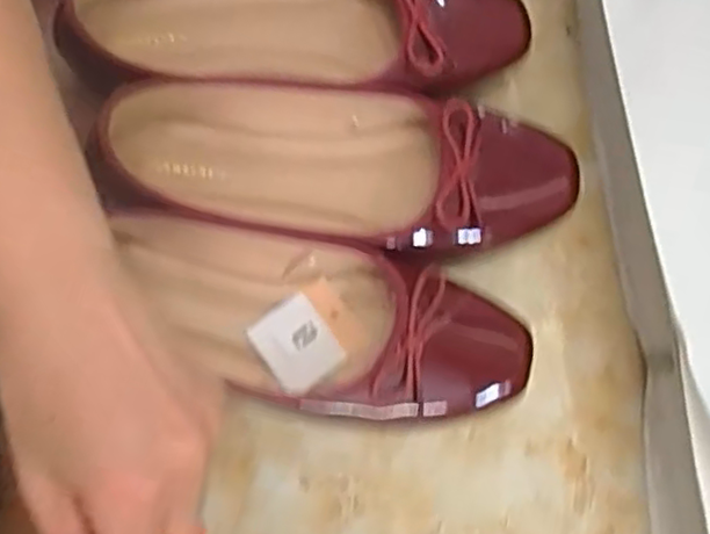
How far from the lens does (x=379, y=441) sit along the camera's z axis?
1.333ft

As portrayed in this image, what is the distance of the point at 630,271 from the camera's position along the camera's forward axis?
0.42m

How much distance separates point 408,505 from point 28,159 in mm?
252

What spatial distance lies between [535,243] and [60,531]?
0.902 feet

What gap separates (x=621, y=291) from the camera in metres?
0.43

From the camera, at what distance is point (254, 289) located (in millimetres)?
401

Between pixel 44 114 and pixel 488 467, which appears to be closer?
pixel 44 114

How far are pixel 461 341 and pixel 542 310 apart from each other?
48mm

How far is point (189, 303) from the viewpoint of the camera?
39.8 centimetres

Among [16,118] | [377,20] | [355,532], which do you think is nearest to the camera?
[16,118]

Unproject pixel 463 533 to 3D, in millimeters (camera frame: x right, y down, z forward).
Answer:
(57, 140, 398)

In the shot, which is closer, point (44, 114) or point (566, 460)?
point (44, 114)

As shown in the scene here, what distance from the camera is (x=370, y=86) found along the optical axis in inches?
16.09

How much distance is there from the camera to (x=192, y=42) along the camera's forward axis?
1.431 ft

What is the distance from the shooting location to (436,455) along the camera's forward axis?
40.6 cm

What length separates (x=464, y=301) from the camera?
0.40 meters

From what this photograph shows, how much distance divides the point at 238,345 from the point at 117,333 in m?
0.13

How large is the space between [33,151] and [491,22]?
10.66 inches

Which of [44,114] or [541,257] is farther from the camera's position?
[541,257]

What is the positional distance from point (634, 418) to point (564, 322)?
0.06 m

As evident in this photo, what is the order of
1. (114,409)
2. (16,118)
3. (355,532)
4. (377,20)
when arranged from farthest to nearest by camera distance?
(377,20)
(355,532)
(16,118)
(114,409)

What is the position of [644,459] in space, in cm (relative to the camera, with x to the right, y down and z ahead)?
(15.6, 10.4, 41.0)

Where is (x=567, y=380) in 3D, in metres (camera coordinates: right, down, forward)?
(0.118, 0.063, 0.420)
